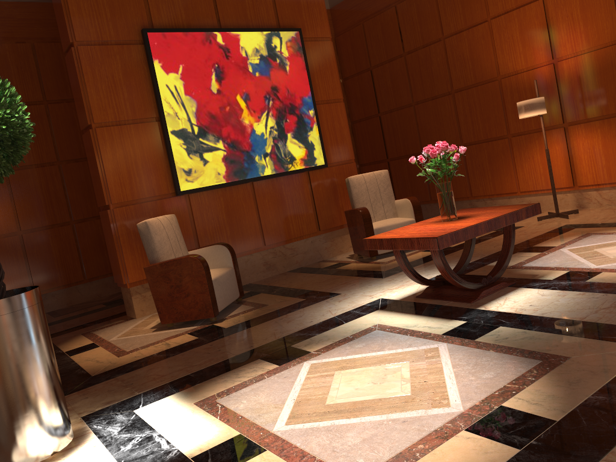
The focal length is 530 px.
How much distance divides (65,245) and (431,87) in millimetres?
5718

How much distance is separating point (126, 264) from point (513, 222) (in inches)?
142

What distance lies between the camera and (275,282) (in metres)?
5.82

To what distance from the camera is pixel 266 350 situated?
3491mm

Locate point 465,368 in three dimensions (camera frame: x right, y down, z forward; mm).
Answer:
(766, 773, 2595)

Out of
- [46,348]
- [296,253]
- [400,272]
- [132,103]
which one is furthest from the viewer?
[296,253]

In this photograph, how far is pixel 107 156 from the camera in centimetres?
522

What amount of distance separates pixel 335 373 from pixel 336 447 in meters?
0.77

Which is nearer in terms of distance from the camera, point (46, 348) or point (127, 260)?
point (46, 348)

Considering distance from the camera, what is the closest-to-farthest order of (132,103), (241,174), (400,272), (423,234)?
1. (423,234)
2. (400,272)
3. (132,103)
4. (241,174)

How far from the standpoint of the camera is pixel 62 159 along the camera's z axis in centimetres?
702

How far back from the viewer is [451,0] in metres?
7.60

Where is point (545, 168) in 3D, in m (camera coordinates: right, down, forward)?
(3.10, -0.53, 6.95)

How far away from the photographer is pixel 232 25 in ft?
20.0

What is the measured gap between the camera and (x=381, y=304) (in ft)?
13.3

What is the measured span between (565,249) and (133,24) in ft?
15.4

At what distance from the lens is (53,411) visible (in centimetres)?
257

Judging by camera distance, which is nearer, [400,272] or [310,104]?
[400,272]

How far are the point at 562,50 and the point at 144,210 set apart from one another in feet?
17.2

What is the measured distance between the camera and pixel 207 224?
578cm

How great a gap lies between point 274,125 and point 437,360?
13.3ft

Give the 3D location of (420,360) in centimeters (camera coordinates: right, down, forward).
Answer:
(59, 79, 281)

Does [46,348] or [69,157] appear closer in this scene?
[46,348]
